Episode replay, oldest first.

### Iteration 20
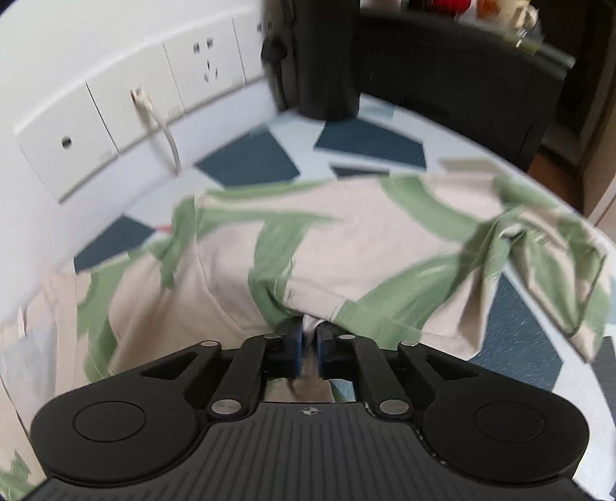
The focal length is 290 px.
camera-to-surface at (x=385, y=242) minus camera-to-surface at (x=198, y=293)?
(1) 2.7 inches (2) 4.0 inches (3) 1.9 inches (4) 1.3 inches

4

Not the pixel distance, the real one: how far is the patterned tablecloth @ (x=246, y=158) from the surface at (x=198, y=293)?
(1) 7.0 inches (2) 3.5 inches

1

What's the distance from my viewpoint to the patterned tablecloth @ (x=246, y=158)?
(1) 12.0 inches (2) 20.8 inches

1


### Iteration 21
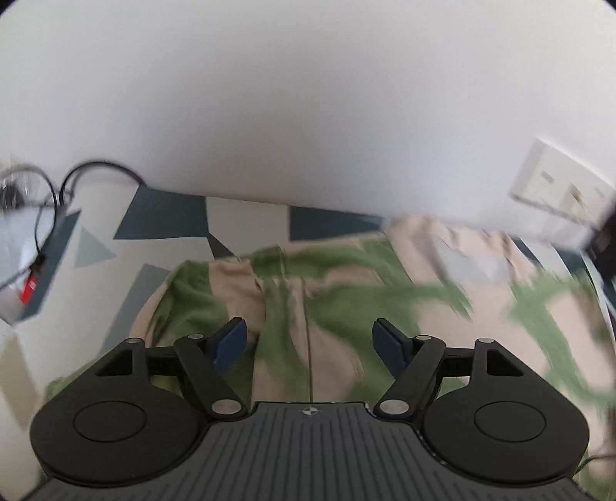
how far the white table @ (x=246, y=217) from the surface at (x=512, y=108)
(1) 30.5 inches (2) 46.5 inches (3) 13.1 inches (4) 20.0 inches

3

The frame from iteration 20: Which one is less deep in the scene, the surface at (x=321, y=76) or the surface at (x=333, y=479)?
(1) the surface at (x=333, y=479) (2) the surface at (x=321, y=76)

1

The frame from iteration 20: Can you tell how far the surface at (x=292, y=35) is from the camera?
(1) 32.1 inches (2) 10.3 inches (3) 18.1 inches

2

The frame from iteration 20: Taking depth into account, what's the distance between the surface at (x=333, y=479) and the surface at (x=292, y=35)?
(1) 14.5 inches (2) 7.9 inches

1

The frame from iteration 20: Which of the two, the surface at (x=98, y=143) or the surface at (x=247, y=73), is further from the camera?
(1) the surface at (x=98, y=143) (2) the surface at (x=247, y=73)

2

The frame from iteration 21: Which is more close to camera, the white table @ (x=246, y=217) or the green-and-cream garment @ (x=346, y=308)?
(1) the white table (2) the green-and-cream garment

2

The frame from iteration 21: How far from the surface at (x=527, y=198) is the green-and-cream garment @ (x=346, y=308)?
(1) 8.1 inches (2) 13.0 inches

2

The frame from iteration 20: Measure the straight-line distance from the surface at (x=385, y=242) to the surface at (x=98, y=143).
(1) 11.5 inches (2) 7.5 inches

1

